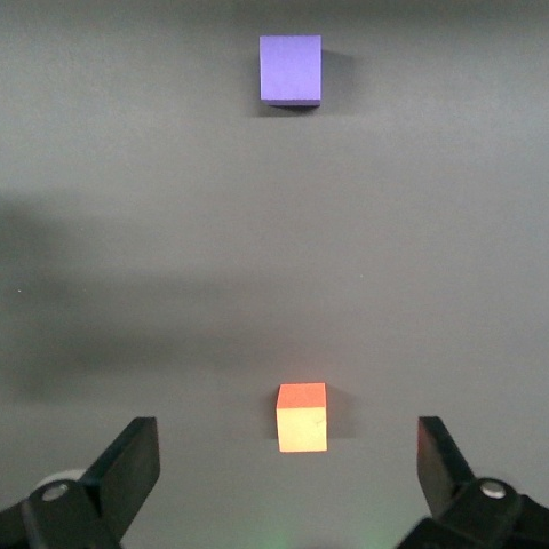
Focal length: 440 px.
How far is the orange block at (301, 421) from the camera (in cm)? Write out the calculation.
Physical size ≈ 8.3 cm
Edges: (301, 383), (301, 451)
Size in the image = 451 - 383 = 68 px
Distance from the camera = focal length × physical size / size in the image = 440 × 8.3 / 68 = 53.7 cm
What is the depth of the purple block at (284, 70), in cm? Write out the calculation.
Physical size ≈ 5.9 cm
Edges: (261, 70), (320, 70)
Size in the image = 320 - 261 = 59 px
Distance from the camera = focal length × physical size / size in the image = 440 × 5.9 / 59 = 44.0 cm
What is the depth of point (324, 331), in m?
0.571
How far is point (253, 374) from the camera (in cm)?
59.0
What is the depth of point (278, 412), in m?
0.536
